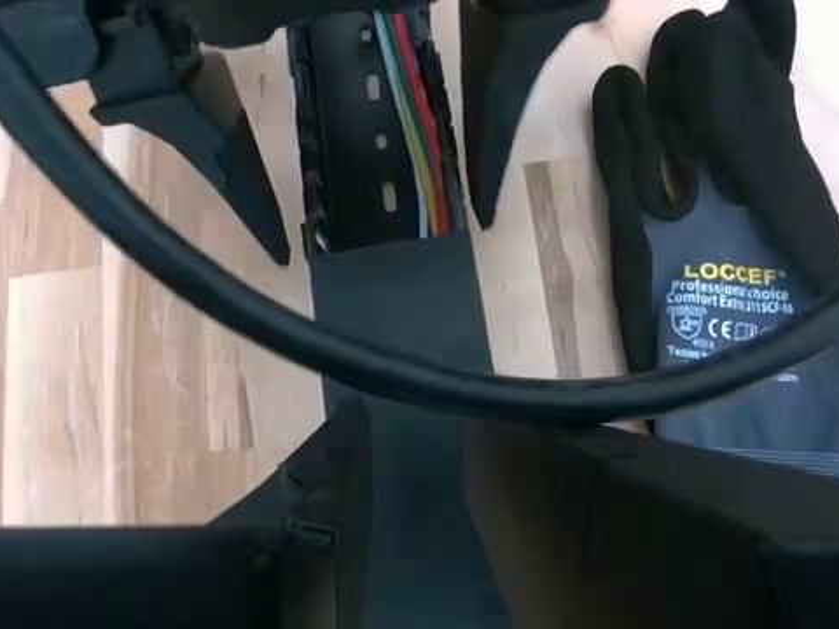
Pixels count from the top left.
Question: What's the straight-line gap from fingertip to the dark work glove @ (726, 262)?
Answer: 0.151 meters

